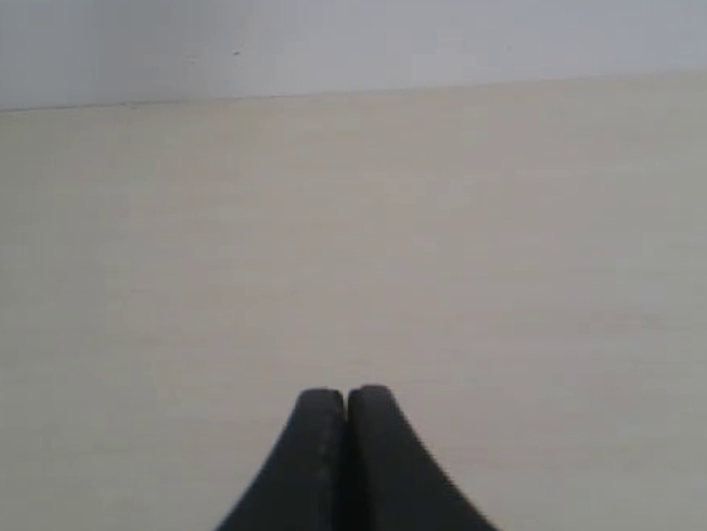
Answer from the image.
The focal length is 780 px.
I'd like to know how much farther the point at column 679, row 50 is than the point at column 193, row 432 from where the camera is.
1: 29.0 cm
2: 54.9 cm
1
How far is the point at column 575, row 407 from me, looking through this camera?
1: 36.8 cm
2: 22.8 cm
1
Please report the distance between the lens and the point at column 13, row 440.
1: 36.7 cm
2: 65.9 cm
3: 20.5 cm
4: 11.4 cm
1
